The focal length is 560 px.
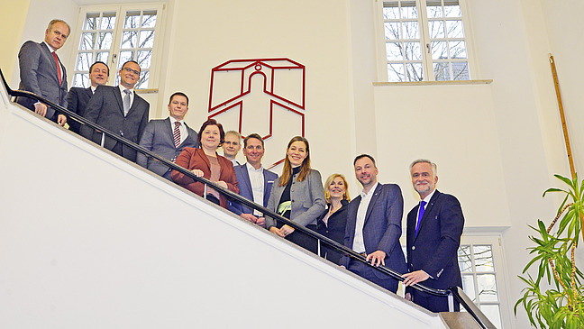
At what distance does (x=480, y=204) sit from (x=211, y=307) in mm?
3658

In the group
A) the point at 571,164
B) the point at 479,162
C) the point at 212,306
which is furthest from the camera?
the point at 479,162

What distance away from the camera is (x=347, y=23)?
675 centimetres

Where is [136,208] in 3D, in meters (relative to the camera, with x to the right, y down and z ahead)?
(-1.01, 0.29, 3.62)

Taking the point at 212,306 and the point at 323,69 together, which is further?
the point at 323,69

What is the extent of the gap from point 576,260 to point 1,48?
630 centimetres

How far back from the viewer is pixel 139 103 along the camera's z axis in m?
4.36

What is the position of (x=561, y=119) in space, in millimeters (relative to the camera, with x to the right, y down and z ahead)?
(2629, -440, 5453)

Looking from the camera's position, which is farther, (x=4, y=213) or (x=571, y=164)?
(x=571, y=164)

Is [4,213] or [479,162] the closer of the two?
[4,213]

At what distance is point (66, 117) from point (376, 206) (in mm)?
2292

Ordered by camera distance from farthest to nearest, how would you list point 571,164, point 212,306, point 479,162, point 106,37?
point 106,37 → point 479,162 → point 571,164 → point 212,306

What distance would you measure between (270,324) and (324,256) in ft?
2.21

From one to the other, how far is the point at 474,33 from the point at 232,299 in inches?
203

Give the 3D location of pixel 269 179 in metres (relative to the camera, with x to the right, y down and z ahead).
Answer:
(-0.17, 0.11, 4.18)

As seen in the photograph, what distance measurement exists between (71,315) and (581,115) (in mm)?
4586

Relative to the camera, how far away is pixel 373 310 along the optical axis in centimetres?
329

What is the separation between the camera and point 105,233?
11.7 ft

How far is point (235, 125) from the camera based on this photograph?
6379 mm

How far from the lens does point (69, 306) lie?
3.42 m

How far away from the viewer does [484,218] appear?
5.94 meters

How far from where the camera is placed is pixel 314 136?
20.5ft

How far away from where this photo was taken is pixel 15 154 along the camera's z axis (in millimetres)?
3779
